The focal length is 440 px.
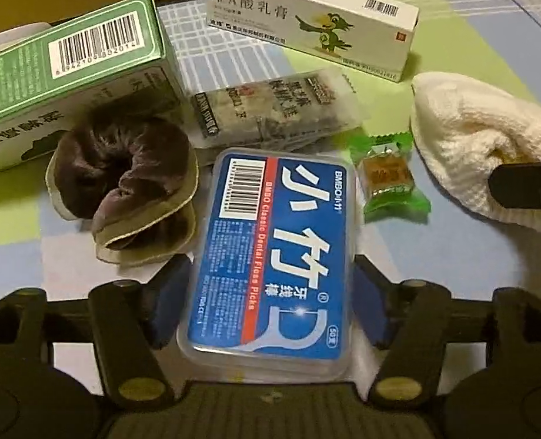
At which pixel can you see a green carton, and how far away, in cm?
(47,84), 13.8 cm

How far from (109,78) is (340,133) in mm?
115

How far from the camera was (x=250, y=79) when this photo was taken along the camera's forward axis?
229 mm

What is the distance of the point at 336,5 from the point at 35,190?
7.00 inches

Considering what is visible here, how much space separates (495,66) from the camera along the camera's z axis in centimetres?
24.7

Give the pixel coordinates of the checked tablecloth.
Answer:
[488,290]

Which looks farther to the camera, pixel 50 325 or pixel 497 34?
pixel 497 34

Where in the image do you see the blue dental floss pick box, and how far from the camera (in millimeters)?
[267,254], 140 millimeters

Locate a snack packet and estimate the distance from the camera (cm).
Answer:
(276, 110), 18.6 cm

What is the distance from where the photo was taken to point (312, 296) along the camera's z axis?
0.438 ft

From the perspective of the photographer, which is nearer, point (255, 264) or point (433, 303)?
point (433, 303)

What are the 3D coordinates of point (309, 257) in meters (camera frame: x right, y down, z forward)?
(0.012, 0.012, 0.140)

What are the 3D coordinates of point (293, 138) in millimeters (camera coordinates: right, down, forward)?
(10, -35, 191)

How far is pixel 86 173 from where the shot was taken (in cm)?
15.8

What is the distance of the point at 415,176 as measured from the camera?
0.662 feet

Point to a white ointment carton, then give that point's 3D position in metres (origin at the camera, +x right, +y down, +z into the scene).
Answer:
[311, 16], at (0.023, -0.108, 0.218)

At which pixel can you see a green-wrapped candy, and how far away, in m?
(385, 175), 0.185 m

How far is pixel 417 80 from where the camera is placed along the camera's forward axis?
0.617ft

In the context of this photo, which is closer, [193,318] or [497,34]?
[193,318]

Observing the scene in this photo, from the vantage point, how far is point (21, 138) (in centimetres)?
16.0

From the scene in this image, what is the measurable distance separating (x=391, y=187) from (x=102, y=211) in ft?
0.381

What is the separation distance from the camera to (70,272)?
6.67 inches

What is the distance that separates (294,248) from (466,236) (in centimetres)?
9.3
